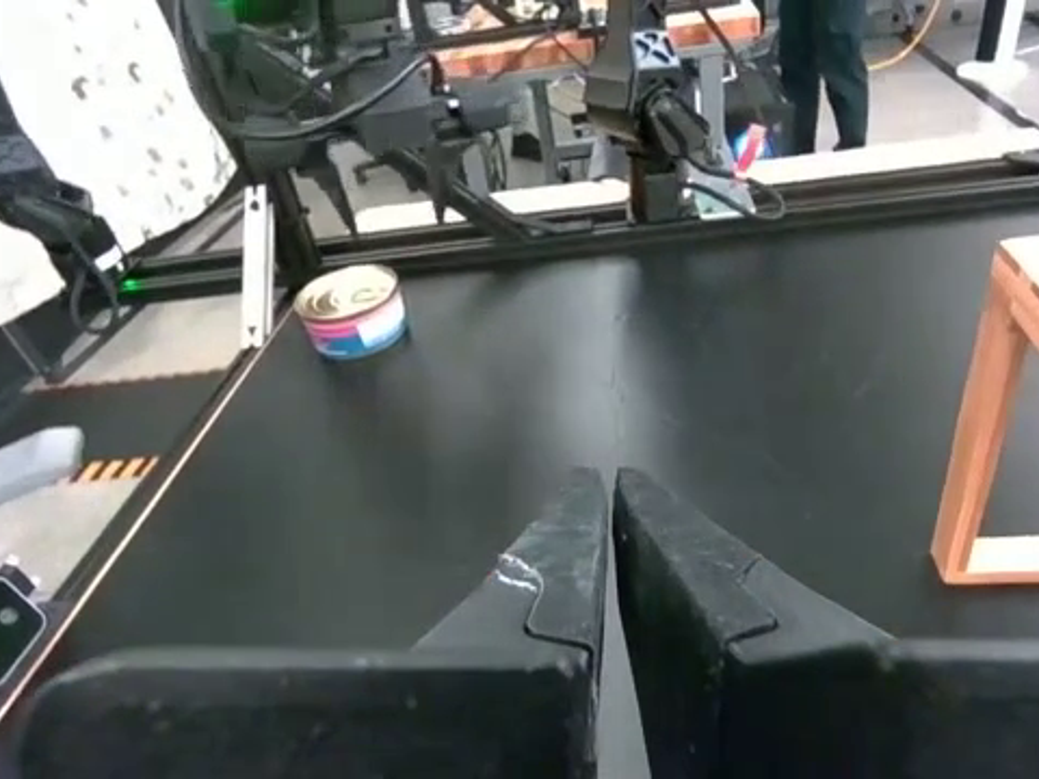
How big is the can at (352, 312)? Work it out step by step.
Real size ≈ 7.9 cm
Endpoints: (306, 326), (401, 299)
Size in the image = √((401 - 306)² + (326 - 299)²) = 99 px
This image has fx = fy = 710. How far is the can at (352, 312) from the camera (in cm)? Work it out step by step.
Distance from the camera = focal length × real size / size in the image = 710 × 7.9 / 99 = 56.7 cm
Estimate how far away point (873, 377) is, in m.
0.454
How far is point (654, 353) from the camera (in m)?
0.517
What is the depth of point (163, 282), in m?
0.746
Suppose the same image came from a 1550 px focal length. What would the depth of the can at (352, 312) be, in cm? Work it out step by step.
Distance from the camera = focal length × real size / size in the image = 1550 × 7.9 / 99 = 123.7 cm
